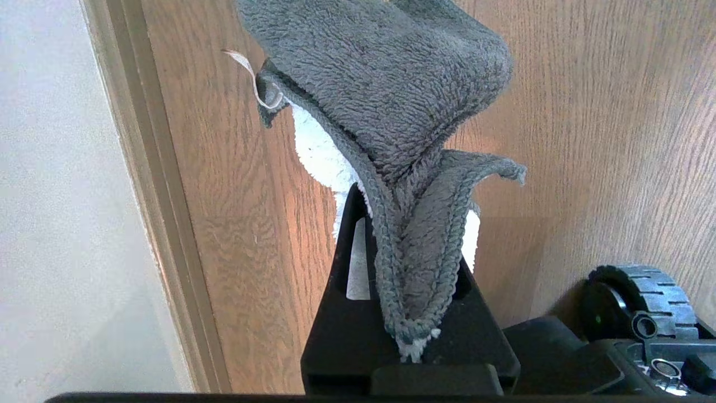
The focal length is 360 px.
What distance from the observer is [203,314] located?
561 millimetres

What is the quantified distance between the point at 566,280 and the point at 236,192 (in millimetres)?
497

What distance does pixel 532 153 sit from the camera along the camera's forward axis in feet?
1.529

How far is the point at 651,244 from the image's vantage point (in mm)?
514

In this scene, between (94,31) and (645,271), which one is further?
(645,271)

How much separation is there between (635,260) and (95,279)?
2.249ft

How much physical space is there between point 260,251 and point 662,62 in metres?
0.558

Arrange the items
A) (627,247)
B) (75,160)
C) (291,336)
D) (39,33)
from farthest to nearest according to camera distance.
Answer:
(291,336) → (627,247) → (75,160) → (39,33)

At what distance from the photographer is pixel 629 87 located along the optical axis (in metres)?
0.429

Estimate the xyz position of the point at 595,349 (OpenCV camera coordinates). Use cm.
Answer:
(23.6, 13.9, 35.9)

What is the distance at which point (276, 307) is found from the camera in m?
0.581

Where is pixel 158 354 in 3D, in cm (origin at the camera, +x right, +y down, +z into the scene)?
(-26.0, 19.0, 47.9)

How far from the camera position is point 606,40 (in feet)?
1.340

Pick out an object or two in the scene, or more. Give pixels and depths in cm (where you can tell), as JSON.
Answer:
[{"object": "floor", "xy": [587, 140], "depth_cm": 45.7}, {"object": "pale baseboard", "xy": [162, 224], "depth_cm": 45.4}, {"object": "cloth", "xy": [386, 112]}]

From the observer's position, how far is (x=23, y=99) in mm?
280

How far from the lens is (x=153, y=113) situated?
43.0cm

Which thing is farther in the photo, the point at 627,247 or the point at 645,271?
the point at 627,247

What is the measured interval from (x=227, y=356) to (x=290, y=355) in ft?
0.358
